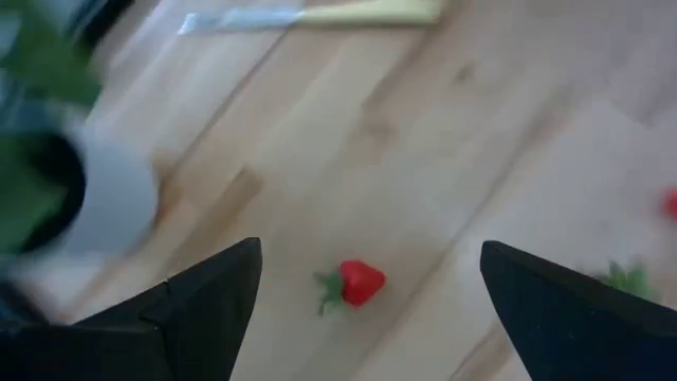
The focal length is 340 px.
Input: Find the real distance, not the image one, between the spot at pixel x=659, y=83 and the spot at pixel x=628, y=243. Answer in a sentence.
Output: distance from the spot at pixel x=659, y=83 to the spot at pixel x=628, y=243 is roughly 12.0 cm
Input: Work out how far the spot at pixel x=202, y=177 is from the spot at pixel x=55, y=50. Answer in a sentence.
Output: The spot at pixel x=202, y=177 and the spot at pixel x=55, y=50 are 14.4 cm apart.
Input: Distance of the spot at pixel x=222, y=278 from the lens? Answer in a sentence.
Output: From the lens, the spot at pixel x=222, y=278 is about 7.9 cm away.
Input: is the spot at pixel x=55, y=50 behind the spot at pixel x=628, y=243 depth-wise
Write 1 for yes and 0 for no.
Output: 0
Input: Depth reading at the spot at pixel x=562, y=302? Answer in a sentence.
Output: From where the picture was taken, the spot at pixel x=562, y=302 is about 7.3 cm away.
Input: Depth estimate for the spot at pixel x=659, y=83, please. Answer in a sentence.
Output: In camera coordinates, the spot at pixel x=659, y=83 has a depth of 24.6 cm.
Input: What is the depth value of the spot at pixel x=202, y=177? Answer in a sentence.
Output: The distance between the camera and the spot at pixel x=202, y=177 comes out to 27.8 cm.
